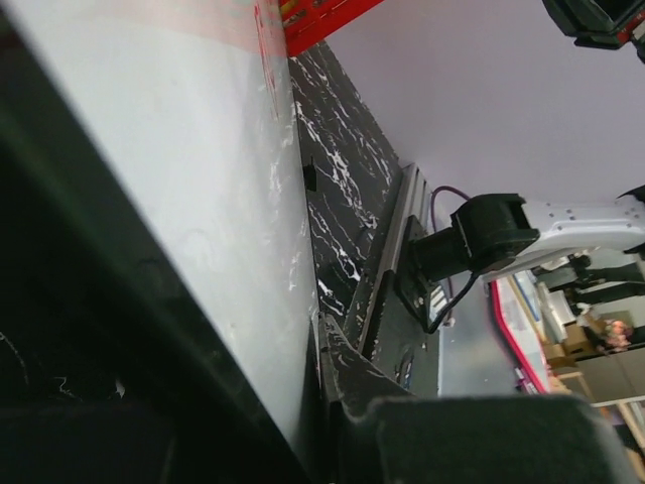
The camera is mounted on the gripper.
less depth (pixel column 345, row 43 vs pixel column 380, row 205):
Pixel column 380, row 205.
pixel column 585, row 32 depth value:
29.1 cm.
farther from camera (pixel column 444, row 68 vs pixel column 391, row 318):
Pixel column 444, row 68.
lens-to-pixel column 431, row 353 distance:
43.9 cm.
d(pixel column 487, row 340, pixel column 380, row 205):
31.3 cm.
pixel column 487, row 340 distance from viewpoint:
63.1 cm.
